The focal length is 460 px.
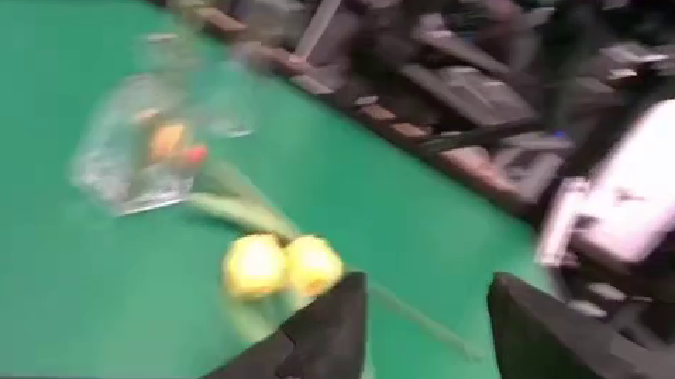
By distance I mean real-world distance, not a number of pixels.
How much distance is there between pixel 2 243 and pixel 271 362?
25.5 centimetres

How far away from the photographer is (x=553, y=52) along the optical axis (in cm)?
31.1

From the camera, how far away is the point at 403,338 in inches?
13.36

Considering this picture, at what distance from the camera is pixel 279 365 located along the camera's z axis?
0.06 meters

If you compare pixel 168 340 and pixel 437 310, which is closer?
pixel 168 340

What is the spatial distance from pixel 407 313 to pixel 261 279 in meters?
0.14

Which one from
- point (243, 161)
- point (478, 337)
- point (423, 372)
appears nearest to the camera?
point (423, 372)

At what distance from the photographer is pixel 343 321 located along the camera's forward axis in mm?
88

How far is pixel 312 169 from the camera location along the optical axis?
20.33 inches

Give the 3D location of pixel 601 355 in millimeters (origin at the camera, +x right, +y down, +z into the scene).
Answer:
(39, 24, 62)

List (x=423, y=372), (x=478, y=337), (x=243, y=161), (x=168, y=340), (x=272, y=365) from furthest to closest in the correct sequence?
(x=243, y=161) → (x=478, y=337) → (x=423, y=372) → (x=168, y=340) → (x=272, y=365)

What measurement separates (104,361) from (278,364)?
19.9 centimetres

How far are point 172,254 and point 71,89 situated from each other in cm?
21.0

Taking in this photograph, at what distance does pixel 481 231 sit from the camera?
60.7 cm

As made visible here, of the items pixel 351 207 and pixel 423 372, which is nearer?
pixel 423 372

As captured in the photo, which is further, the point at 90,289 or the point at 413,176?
the point at 413,176

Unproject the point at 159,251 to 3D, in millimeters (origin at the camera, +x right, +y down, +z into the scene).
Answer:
(-114, 40, 303)

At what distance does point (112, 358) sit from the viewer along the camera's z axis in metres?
0.23

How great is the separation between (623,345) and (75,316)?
250 millimetres

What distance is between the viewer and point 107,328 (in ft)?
0.79

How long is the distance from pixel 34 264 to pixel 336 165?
0.35 metres

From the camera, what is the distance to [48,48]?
18.25 inches

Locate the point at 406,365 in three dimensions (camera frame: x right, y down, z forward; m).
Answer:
(0.049, 0.125, 0.314)
